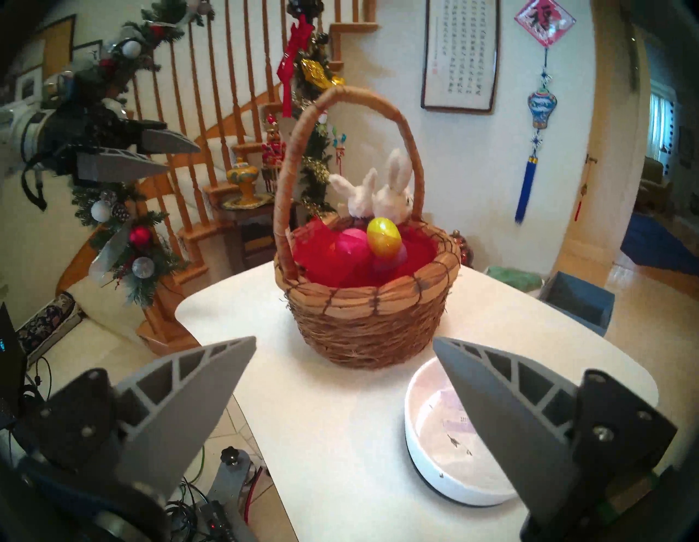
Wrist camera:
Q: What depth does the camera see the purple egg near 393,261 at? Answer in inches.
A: About 11.1 in.
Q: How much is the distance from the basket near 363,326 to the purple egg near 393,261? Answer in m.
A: About 0.076 m.
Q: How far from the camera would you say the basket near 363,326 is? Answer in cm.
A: About 25.7 cm.
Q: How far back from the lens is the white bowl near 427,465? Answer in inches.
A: About 7.0 in.
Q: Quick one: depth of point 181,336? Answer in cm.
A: About 123.1 cm.
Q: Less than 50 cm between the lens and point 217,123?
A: Nope.
